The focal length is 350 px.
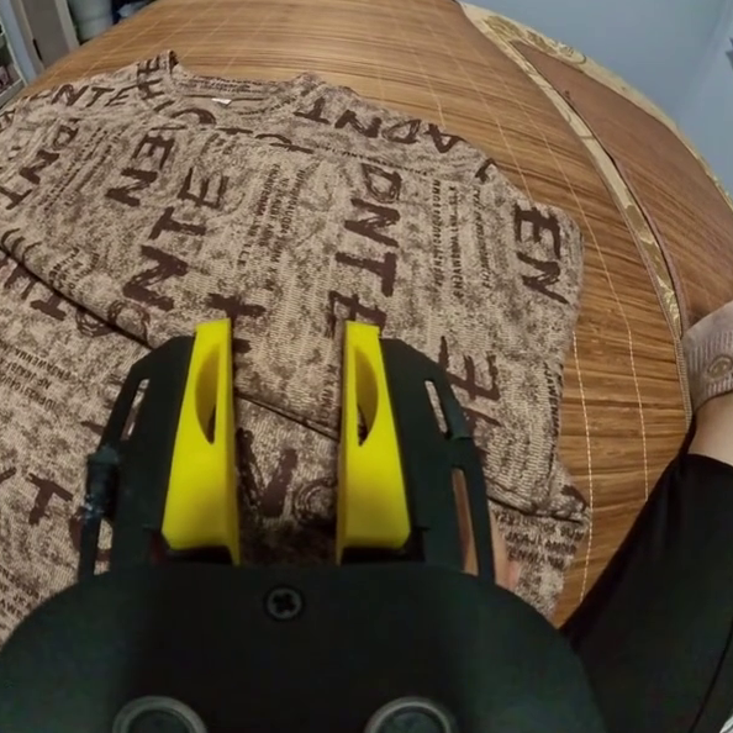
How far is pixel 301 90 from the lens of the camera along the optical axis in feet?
0.82

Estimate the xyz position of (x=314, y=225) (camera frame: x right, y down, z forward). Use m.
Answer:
(-0.030, -0.085, 0.195)

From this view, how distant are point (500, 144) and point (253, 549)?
0.39m

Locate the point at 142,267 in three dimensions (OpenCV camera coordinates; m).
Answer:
(-0.124, -0.056, 0.161)

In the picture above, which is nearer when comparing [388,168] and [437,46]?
[388,168]

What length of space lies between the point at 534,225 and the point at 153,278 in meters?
0.25

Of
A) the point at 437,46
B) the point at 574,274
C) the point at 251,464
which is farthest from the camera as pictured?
the point at 437,46

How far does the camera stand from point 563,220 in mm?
220

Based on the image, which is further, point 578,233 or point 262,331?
point 578,233

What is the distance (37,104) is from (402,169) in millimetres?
407

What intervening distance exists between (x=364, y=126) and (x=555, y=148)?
0.24 m

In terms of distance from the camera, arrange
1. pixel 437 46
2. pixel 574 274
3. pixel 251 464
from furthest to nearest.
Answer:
pixel 437 46
pixel 574 274
pixel 251 464

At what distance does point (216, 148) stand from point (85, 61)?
1.346 ft

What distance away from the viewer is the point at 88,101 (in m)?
0.21

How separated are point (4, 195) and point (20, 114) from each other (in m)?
0.17

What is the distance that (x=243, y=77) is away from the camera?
0.27m

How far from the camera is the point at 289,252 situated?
18.4 cm

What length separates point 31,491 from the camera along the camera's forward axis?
0.11m

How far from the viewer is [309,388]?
6.41 inches

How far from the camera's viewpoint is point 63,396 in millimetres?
133

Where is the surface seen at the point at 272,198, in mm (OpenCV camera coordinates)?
(-56, -106, 194)

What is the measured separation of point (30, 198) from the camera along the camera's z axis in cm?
15.2
